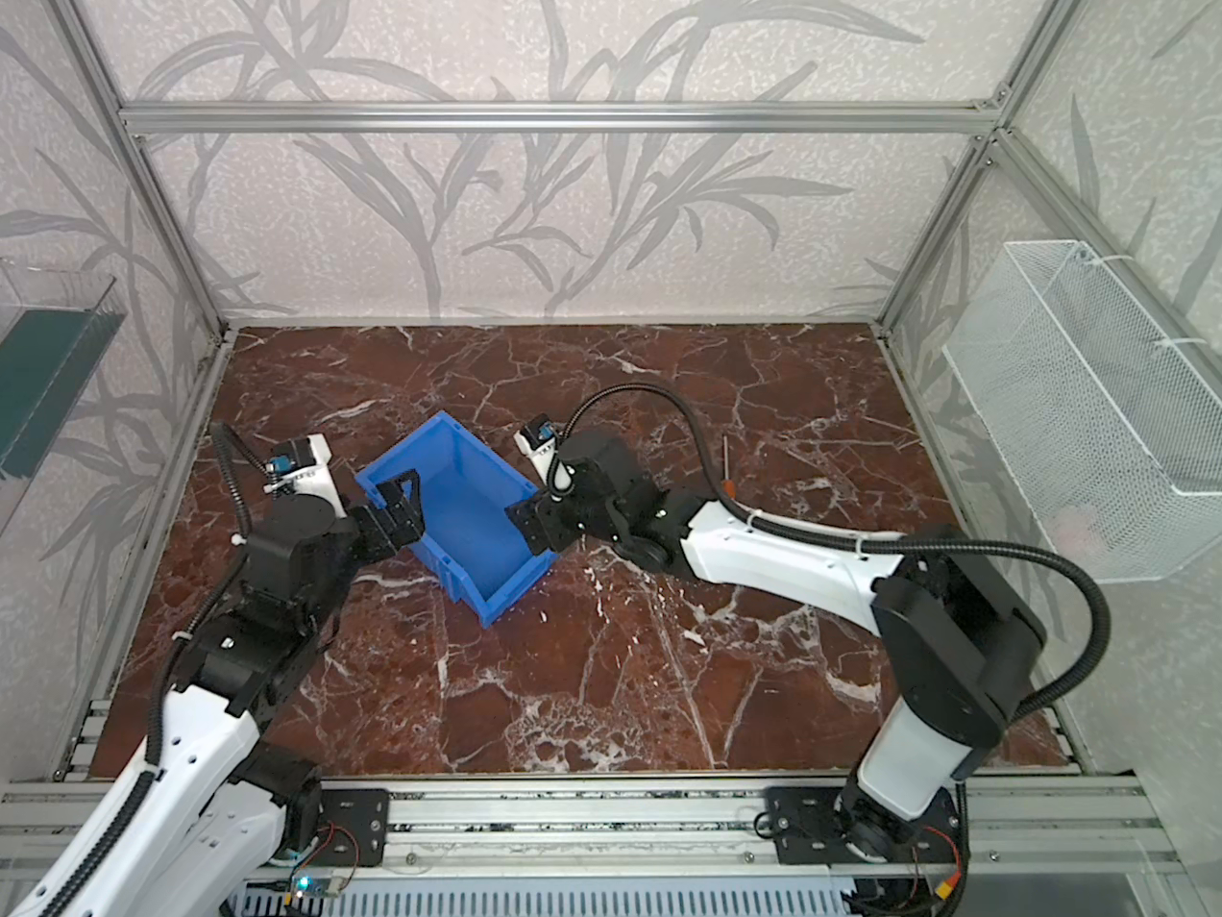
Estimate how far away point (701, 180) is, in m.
1.075
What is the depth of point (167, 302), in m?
1.136
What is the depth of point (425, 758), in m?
0.802
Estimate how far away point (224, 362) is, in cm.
121.3
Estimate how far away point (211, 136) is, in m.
1.004
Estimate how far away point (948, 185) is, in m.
1.067
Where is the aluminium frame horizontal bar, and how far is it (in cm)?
(934, 117), 95.6 cm
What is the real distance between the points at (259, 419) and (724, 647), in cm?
75.3
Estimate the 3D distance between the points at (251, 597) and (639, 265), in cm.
83.6
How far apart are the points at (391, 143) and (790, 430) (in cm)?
73.9
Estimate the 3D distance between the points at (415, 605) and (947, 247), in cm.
97.3
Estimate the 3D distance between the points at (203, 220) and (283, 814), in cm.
84.9
